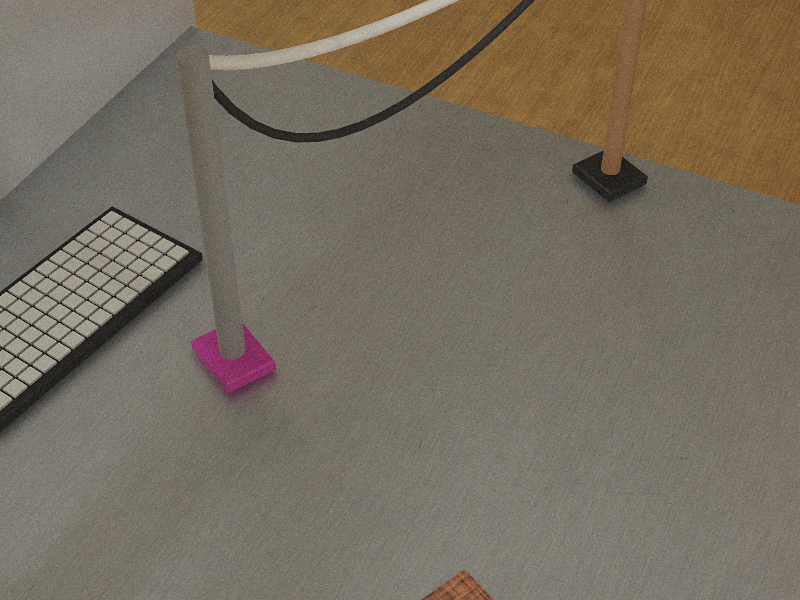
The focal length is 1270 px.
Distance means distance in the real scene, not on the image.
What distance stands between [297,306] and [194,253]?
12.9 cm

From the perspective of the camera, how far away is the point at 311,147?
1.48 meters

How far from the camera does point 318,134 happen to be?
112.5 centimetres

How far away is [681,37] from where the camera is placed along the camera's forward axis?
2.85 metres

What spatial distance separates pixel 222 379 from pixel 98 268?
207 mm

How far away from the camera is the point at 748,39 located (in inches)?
112.08

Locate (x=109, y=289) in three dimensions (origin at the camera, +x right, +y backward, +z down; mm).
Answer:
(-296, -1292, -11)

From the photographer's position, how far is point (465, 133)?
1.50 meters

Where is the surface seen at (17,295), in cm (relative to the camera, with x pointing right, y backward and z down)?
(-38.8, -128.6, -0.5)

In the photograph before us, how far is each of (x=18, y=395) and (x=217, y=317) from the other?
203mm

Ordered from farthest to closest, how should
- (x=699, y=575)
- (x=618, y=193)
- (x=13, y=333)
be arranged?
(x=618, y=193), (x=13, y=333), (x=699, y=575)

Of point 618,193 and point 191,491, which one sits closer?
point 191,491

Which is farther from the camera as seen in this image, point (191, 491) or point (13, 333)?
point (13, 333)

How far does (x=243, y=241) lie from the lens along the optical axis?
1.37 meters

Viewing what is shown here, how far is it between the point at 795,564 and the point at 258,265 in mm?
611

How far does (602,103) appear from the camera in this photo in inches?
105.44

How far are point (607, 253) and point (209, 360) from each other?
1.441ft

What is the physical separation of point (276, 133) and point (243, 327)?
0.24 m

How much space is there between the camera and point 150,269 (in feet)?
4.31

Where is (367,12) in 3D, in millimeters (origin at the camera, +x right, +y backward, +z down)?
(-75, -2921, -662)

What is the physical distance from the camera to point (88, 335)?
124.9cm

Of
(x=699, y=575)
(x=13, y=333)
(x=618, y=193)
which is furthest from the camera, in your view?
(x=618, y=193)

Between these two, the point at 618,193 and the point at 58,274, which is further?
the point at 618,193
